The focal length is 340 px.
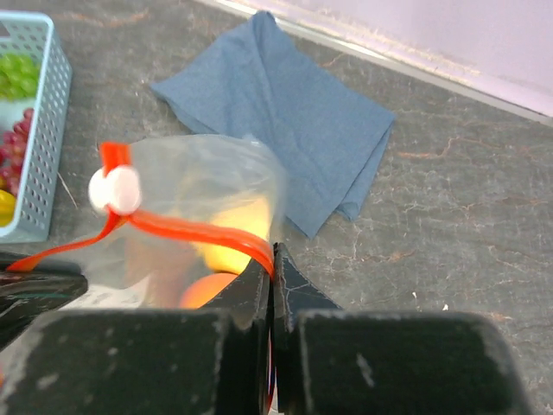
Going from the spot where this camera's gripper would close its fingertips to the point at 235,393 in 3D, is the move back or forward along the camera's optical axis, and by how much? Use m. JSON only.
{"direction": "back", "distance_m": 0.101}

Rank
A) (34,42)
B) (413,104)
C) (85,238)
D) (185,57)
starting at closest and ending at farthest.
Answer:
(85,238) < (34,42) < (185,57) < (413,104)

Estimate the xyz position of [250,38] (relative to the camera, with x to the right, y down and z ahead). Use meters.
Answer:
(-0.039, -0.253, 0.500)

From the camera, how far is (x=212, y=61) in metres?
0.484

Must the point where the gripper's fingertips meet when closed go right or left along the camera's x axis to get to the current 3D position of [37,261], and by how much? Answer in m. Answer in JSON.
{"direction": "left", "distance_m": 0.114}

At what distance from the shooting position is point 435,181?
530mm

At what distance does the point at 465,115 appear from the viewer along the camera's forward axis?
0.584 meters

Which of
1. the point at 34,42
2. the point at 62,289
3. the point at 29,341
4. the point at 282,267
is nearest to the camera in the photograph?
the point at 29,341

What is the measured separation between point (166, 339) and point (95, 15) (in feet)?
2.180

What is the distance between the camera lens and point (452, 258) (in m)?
0.491

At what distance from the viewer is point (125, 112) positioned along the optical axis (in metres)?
0.491

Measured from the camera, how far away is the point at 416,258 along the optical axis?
483 millimetres

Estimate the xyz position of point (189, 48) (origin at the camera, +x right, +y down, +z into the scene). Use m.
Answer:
(-0.141, -0.260, 0.545)

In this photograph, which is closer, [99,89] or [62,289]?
[62,289]

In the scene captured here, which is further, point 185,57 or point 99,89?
point 185,57

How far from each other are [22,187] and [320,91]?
420 mm

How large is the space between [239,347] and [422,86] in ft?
2.134

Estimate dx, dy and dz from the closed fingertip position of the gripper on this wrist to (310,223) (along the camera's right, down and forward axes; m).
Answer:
(0.048, 0.003, 0.310)

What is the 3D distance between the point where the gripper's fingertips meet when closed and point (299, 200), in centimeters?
32.0

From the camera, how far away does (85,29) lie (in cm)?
52.8

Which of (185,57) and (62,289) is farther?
(185,57)

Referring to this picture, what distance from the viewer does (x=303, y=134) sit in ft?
1.666

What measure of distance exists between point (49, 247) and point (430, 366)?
0.486 metres

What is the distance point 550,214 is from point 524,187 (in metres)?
0.058

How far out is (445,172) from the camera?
538mm

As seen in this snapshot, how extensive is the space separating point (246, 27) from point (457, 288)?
0.494 metres

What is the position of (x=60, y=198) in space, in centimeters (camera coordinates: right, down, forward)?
(-28.3, -1.3, 43.7)
